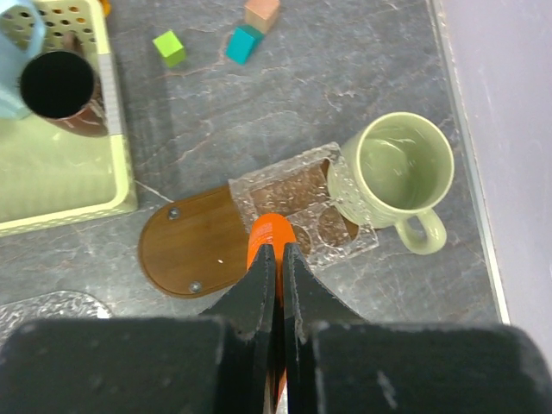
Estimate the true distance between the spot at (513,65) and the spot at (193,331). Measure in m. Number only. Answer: 0.501
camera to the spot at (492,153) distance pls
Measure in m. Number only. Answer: 0.469
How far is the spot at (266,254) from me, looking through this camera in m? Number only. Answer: 0.127
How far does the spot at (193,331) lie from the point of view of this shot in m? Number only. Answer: 0.034
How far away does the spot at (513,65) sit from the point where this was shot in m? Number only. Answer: 0.414
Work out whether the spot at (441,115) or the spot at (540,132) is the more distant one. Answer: spot at (441,115)
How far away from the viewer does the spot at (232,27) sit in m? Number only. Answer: 0.450
